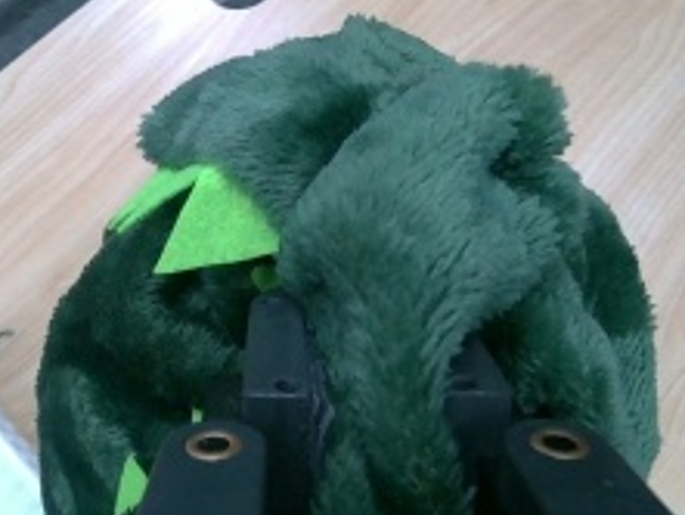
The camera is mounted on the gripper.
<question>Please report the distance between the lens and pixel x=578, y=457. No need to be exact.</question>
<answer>About 7cm.</answer>
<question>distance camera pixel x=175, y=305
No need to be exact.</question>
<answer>The depth is 11cm.</answer>
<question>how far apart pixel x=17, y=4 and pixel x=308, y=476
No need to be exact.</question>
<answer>Roughly 154cm in a straight line.</answer>
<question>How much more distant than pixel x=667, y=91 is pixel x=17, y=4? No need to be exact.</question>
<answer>It's 91cm deeper.</answer>
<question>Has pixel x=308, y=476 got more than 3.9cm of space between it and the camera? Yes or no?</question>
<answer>Yes.</answer>
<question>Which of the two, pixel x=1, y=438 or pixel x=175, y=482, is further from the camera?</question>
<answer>pixel x=1, y=438</answer>
